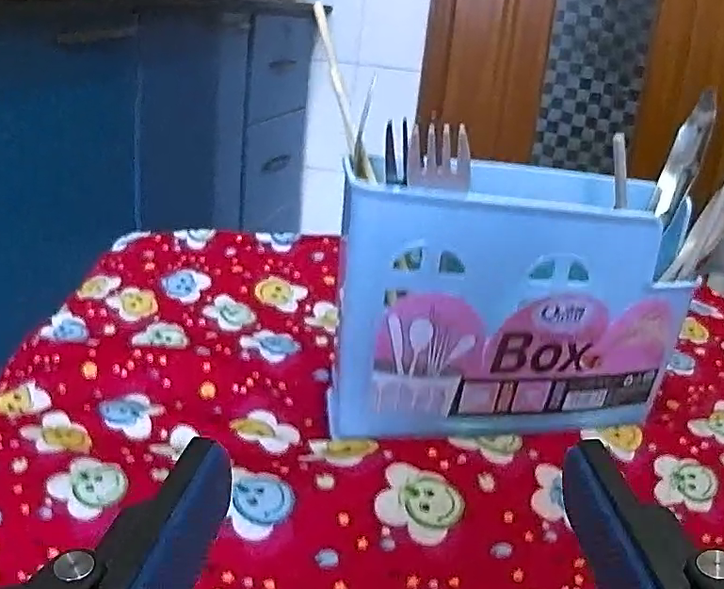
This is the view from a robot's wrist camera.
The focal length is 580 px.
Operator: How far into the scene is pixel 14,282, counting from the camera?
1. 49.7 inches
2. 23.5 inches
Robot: 2. 23.5 inches
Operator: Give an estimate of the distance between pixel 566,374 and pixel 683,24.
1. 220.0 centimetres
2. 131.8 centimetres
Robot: 2. 131.8 centimetres
